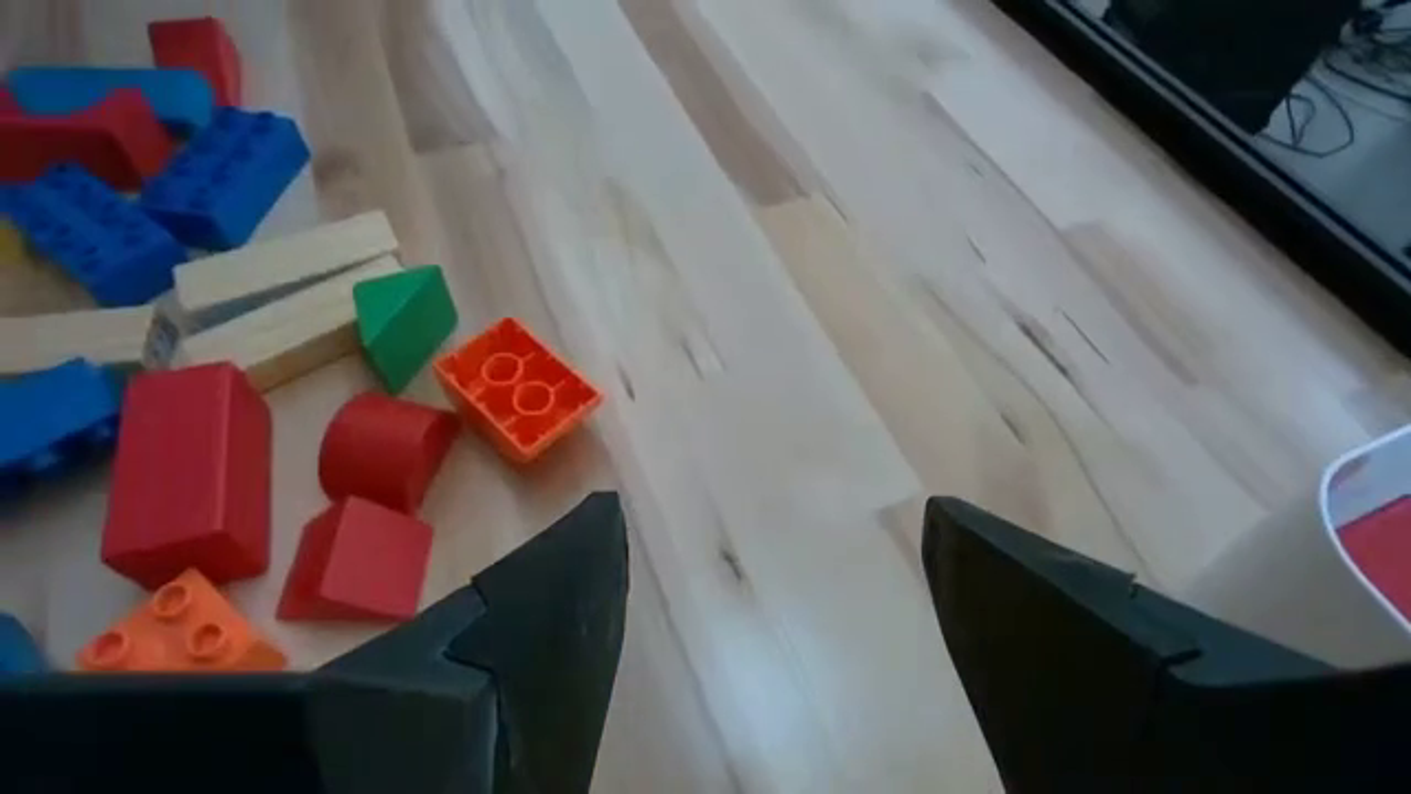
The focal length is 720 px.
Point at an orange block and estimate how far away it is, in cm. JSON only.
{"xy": [521, 395], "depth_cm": 23.4}
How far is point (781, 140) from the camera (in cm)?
35.2
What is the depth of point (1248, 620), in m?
0.18
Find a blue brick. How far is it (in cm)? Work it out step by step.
Pixel: (217, 188)
Opposite edges: (175, 235), (284, 119)
Apparent size = sqrt((284 - 175)^2 + (235 - 119)^2) = 159 px
Actual size ≈ 6.6 cm
Distance = focal length * actual size / apparent size = 720 * 6.6 / 159 = 29.9 cm
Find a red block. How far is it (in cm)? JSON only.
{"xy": [188, 499], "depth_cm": 19.4}
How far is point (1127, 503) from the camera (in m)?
0.25
